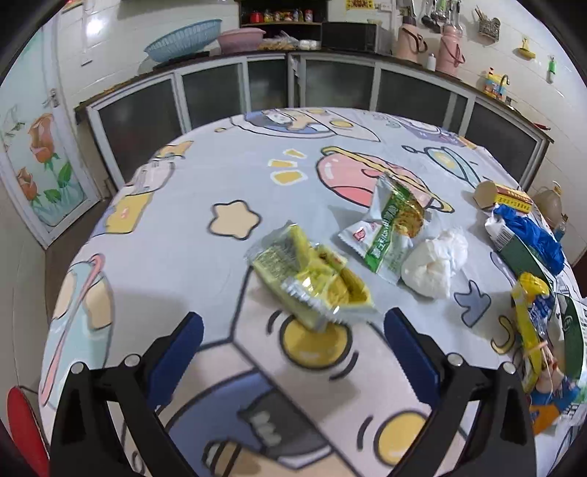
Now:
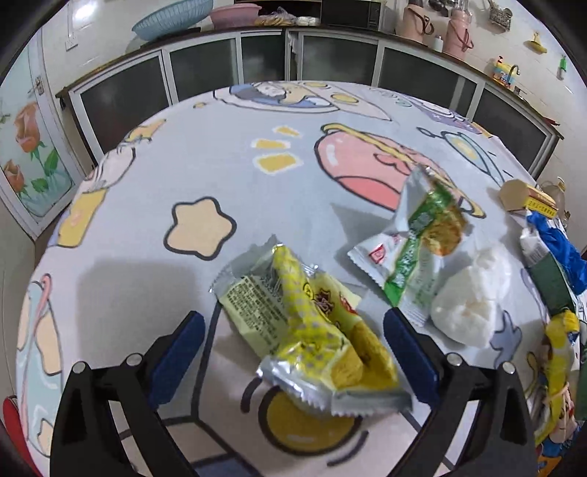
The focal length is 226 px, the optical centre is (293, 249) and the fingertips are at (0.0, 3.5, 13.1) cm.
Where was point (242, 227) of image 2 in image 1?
[265, 220]
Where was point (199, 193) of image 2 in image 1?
[232, 197]
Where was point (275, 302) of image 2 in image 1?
[291, 261]
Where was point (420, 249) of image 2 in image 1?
[393, 233]
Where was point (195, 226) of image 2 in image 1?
[230, 219]
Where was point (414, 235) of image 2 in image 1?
[387, 223]
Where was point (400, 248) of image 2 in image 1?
[376, 232]
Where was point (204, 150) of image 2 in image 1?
[231, 167]
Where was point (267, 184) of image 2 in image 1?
[281, 191]
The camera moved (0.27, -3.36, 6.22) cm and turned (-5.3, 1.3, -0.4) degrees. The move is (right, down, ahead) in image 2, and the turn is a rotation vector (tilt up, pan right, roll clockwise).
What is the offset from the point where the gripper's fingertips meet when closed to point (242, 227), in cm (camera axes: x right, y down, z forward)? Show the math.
Same point in image 1: (265, 220)
Lens distortion: small
Without the rotation = (265, 220) rotated by (5.3, -1.3, 0.4) degrees = (260, 198)
Disparity in y = 198 − 227 = -29 px
Pixels from centre = 198 − 249 = -51 px
Depth = (focal length × move down − pixels from centre × move ahead) / disparity = (226 × (-3.36) − (-51) × 6.22) / (-29) = (-759.36 − (-317.22)) / (-29) = -442.14 / (-29) = 15.2 cm
Right of the camera = (x − centre x) × depth / focal length = (242 − 293) × 15.2 / 226 = -3.4 cm
Down from the camera = (y − centre y) × depth / focal length = (227 − 249) × 15.2 / 226 = -1.5 cm
From the fingertips = (right, down, depth) − fingertips = (-3.4, -1.5, 15.2) − (0.0, 3.5, 13.1) = (-3.4, -5.0, 2.1) cm
Between the fingers? no
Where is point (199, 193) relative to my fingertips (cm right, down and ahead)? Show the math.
Same point in image 1: (232, 197)
Lens distortion: too large to triangulate
Depth by eye ≈ 16.2 cm
Right of the camera ≈ -7.4 cm
Down from the camera ≈ -4.4 cm
From the fingertips = (right, down, depth) − fingertips = (-7.4, -4.4, 16.2) − (0.0, 3.5, 13.1) = (-7.4, -7.9, 3.1) cm
Between the fingers? no
